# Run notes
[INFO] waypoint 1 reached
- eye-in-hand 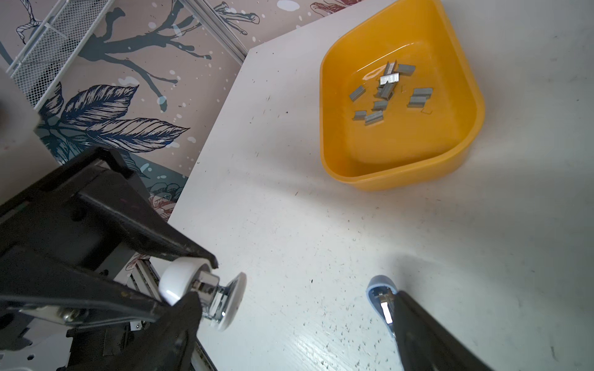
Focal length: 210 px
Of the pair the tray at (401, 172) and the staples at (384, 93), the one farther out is the staples.
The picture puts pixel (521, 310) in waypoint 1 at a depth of 17.0 centimetres.
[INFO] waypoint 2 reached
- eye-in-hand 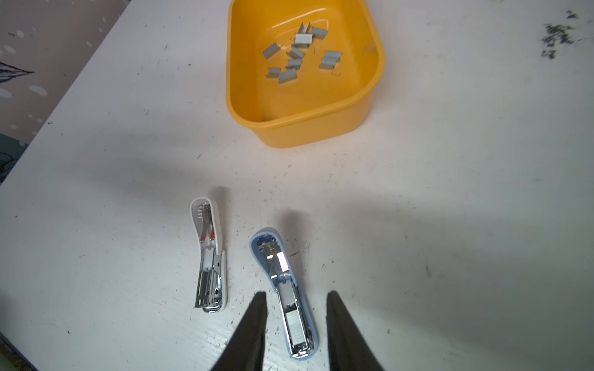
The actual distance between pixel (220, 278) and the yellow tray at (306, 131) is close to 16.9 centimetres.
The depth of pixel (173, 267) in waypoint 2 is 24.7 centimetres.
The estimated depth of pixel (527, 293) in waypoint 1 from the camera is 17.2 centimetres.
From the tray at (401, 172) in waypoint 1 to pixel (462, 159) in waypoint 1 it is 7.1 centimetres.
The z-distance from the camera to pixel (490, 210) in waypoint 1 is 20.3 centimetres.
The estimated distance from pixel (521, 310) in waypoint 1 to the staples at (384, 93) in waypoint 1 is 27.0 centimetres.
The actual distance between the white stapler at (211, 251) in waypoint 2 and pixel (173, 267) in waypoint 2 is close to 6.5 centimetres.
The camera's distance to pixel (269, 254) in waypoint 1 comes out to 34.5 centimetres.
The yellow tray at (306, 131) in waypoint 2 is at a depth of 22.0 centimetres.
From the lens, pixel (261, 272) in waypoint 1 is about 34.2 centimetres away.
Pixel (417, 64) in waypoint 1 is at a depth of 30.6 centimetres.
